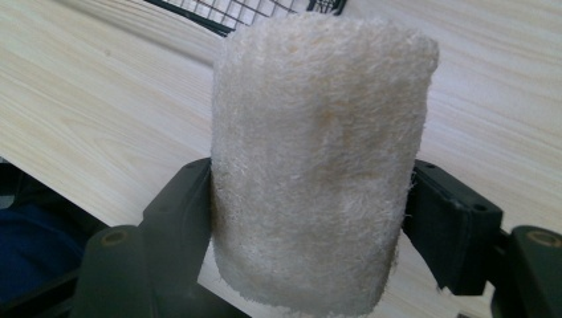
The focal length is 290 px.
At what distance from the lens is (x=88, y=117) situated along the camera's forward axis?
0.897ft

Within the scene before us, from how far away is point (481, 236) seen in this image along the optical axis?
0.220 feet

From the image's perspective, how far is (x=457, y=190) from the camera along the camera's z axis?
76 mm

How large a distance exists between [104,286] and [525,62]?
0.250m

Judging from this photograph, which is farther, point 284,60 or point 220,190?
point 220,190

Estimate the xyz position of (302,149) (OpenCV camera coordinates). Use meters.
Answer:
(0.005, -0.002, 0.065)

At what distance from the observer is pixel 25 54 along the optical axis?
0.285 meters

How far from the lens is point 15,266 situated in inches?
12.42

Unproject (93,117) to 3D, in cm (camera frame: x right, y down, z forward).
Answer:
(-17.8, -3.9, 27.2)

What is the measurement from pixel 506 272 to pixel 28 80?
15.37 inches

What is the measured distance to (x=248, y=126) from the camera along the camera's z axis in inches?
2.65

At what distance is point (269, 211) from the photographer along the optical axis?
0.236 feet

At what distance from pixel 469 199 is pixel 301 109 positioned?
1.91 inches

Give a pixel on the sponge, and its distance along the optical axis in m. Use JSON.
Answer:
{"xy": [318, 164], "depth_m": 0.066}

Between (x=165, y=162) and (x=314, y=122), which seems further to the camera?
(x=165, y=162)

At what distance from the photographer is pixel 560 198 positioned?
0.621ft

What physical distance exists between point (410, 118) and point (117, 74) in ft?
0.898
